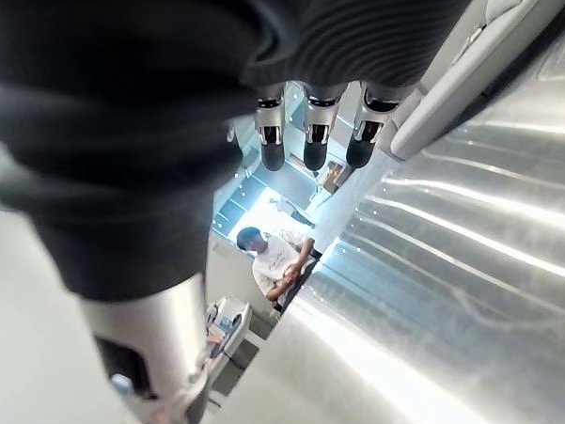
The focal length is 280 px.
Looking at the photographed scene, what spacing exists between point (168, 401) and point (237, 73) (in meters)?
0.087

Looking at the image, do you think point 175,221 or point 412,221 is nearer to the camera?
point 175,221

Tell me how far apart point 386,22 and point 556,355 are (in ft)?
0.715

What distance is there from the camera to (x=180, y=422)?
84mm

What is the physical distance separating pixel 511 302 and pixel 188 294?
0.822 feet

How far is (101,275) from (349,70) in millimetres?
84

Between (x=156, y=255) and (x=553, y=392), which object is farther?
(x=553, y=392)

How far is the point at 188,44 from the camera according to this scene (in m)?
0.046

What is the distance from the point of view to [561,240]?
0.221 metres

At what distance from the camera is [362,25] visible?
0.227 ft

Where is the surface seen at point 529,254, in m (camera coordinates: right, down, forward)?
(0.201, 0.035, 0.232)

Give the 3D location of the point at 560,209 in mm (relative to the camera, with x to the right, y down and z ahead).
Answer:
(237, -2, 243)

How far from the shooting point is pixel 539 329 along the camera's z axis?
0.613ft

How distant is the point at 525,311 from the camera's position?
0.666ft

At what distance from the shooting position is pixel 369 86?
0.373 feet

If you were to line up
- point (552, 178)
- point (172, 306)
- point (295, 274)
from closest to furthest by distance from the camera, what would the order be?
point (172, 306), point (552, 178), point (295, 274)

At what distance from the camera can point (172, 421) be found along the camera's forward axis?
0.270ft

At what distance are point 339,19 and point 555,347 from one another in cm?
22.7

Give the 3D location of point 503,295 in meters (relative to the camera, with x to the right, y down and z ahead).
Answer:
(0.175, 0.066, 0.225)

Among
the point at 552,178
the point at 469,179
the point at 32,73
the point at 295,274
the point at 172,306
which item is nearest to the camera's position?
the point at 32,73

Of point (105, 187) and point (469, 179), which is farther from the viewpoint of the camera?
point (469, 179)

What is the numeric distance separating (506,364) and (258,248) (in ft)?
5.222

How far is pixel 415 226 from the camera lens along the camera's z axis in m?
0.389
